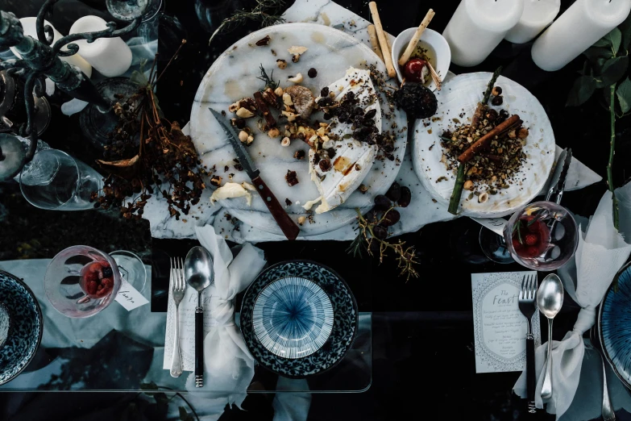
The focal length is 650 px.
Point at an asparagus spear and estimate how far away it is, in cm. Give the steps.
Position in the image: (462, 166)
Opposite edges: (450, 213), (497, 68)
Size in pixels = sqrt((497 - 450)^2 + (213 - 68)^2) = 152 px
True size: about 22.0 cm
Depth = focal length * true size / size in pixels = 650 * 22.0 / 152 = 94.1 cm
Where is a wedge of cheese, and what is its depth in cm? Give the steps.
Position in the image: (346, 145)
Opposite edges: (330, 210), (363, 71)
Size in pixels = sqrt((363 - 330)^2 + (210 - 71)^2) = 143 px
True size: about 20.4 cm
Depth = focal length * true size / size in pixels = 650 * 20.4 / 143 = 92.7 cm
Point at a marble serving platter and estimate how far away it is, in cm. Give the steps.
Position in the image: (271, 151)
Opposite edges: (267, 28), (308, 235)
Size in pixels = sqrt((308 - 267)^2 + (235 - 28)^2) = 211 px
True size: about 31.1 cm
Depth = focal length * true size / size in pixels = 650 * 31.1 / 211 = 95.8 cm
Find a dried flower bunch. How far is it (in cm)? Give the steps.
Position in the image: (150, 157)
Opposite edges: (140, 217), (153, 64)
Size in pixels = sqrt((153 - 140)^2 + (217 - 64)^2) = 154 px
True size: about 21.6 cm
Depth = focal length * true size / size in pixels = 650 * 21.6 / 154 = 91.2 cm
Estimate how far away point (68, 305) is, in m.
0.953
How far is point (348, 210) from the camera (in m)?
0.954
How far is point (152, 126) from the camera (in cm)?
91.2
